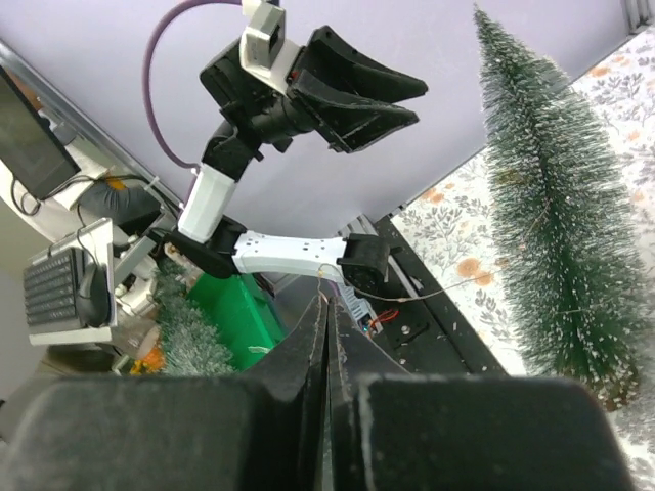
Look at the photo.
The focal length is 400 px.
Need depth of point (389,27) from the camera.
77.9 centimetres

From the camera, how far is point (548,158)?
31.8 centimetres

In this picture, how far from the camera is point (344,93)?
38.7 centimetres

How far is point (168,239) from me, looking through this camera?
65.1 centimetres

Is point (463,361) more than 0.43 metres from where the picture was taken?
Yep

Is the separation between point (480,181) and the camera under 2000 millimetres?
Yep

